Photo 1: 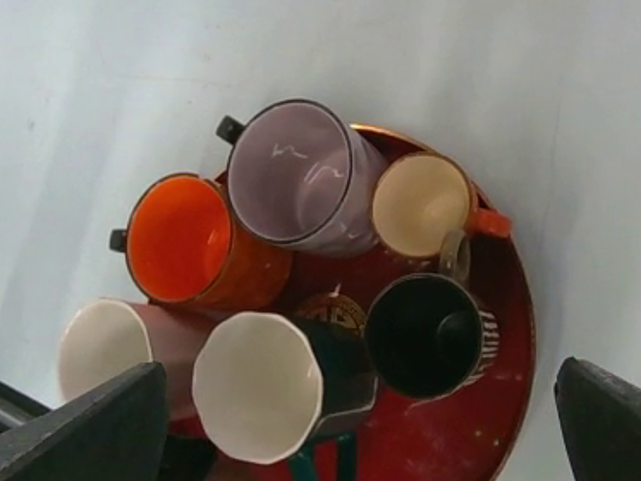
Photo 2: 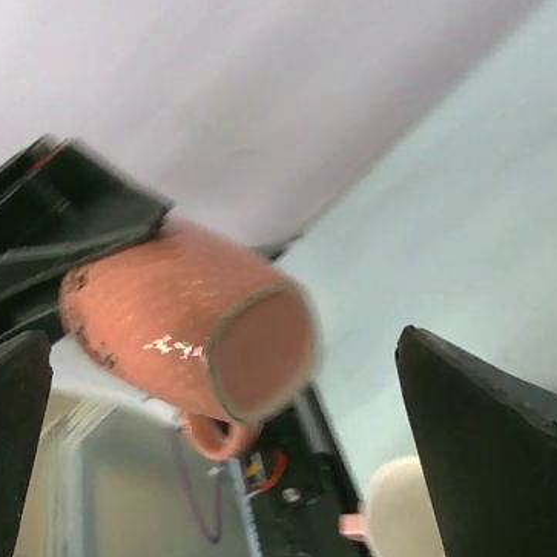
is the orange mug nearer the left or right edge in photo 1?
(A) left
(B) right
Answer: B
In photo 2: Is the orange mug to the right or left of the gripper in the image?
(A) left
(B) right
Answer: A
